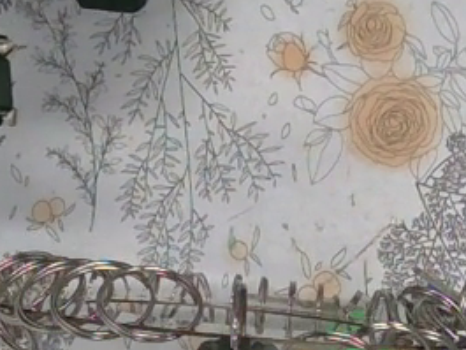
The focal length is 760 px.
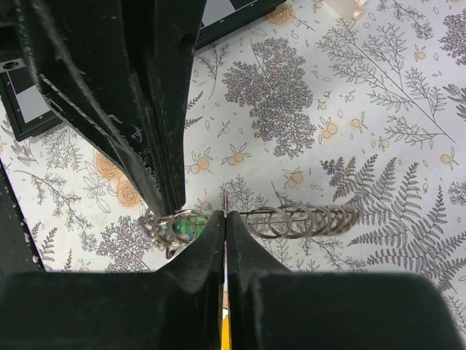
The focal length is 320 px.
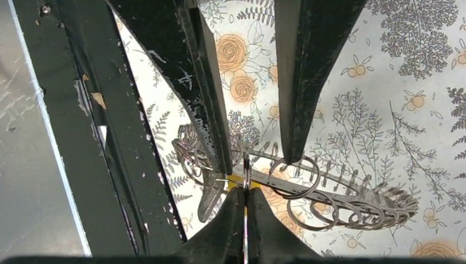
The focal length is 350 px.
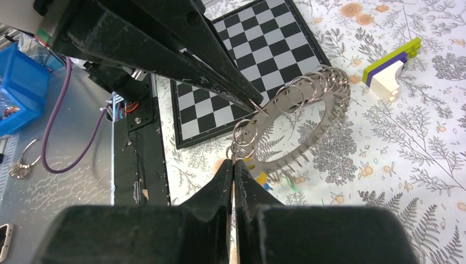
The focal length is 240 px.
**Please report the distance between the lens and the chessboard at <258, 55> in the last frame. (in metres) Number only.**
0.484

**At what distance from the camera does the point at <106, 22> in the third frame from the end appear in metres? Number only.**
0.085

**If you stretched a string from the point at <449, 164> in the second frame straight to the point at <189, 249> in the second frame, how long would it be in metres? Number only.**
0.298

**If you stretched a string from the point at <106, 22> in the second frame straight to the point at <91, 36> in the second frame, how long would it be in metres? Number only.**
0.005

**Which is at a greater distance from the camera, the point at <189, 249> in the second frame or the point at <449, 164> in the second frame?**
point at <449, 164> in the second frame

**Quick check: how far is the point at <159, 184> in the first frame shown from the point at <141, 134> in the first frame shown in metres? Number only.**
0.024

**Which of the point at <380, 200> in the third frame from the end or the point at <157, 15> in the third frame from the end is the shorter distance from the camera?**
point at <157, 15> in the third frame from the end

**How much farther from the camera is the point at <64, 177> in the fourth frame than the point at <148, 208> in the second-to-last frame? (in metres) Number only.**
0.151

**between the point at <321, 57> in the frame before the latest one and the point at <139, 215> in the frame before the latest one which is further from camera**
point at <139, 215> in the frame before the latest one

